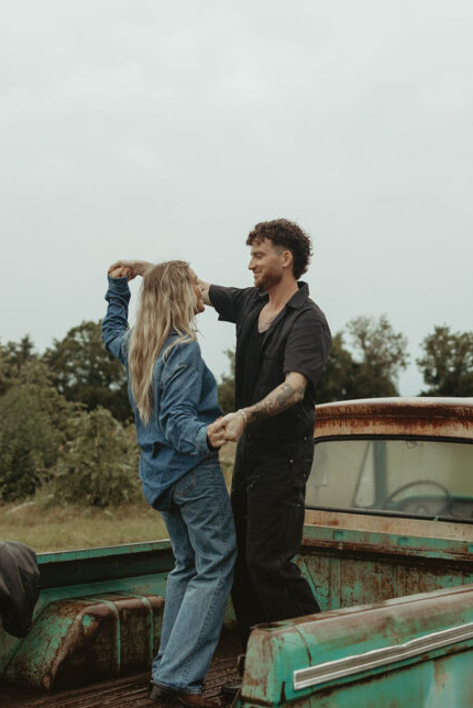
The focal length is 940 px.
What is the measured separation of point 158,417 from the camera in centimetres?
367

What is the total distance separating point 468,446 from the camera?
4.05m

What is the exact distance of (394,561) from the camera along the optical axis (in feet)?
13.8

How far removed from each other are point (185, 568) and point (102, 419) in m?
12.1

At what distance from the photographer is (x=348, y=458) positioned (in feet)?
14.8

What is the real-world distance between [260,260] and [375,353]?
76.2m

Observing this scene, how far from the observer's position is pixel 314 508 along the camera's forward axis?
4.56m

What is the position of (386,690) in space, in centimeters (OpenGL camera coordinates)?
(39, -87, -239)

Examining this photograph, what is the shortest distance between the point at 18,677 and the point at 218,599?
97cm

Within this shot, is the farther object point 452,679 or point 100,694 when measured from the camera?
point 100,694

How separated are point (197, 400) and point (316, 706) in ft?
5.44

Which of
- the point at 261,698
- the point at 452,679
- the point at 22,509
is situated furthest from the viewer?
the point at 22,509

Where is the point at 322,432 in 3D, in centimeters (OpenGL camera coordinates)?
(43, -39, -462)

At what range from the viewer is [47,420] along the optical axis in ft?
59.6

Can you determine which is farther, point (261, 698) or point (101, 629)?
point (101, 629)

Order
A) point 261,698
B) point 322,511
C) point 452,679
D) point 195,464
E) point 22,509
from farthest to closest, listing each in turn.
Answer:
1. point 22,509
2. point 322,511
3. point 195,464
4. point 452,679
5. point 261,698

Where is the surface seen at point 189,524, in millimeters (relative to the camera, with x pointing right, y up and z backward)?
(-186, -682, -3724)

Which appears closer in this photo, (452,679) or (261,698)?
(261,698)

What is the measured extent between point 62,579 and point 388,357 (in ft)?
249

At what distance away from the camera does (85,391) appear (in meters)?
56.3

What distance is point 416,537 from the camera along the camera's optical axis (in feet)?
13.4

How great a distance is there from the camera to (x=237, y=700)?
7.15 ft

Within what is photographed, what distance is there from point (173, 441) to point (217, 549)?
470 mm
